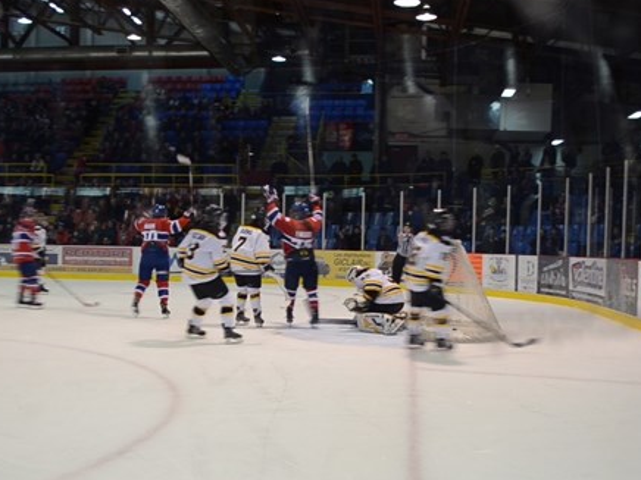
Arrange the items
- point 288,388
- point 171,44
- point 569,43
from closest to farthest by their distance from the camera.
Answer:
point 569,43, point 288,388, point 171,44

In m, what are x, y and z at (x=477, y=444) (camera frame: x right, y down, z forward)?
(0.70, 0.92, 3.42)

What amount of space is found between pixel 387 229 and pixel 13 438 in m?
10.8

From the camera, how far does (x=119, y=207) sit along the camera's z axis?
1514 cm

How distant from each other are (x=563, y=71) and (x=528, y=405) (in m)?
1.90

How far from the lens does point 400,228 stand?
13372mm

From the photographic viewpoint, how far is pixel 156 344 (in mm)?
6747

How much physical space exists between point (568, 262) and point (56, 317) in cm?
696

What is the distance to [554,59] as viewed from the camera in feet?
11.7

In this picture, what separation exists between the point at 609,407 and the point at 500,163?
5399 mm

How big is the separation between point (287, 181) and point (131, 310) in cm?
611

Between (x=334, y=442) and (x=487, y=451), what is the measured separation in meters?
0.67

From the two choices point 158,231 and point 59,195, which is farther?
point 59,195

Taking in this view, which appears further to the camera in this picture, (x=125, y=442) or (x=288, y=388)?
(x=288, y=388)

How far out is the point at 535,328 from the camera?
28.1 ft

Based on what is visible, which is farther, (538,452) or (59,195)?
(59,195)

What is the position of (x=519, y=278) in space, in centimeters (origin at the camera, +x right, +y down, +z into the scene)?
(320, 62, 1226)

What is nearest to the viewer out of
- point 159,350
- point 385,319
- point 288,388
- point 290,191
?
point 288,388

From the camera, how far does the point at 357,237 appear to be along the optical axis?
46.5 ft

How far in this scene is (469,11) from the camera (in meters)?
6.16

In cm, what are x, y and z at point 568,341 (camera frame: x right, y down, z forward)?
(253, 104, 780)

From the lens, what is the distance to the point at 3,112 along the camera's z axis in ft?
65.7

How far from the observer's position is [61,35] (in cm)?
1826
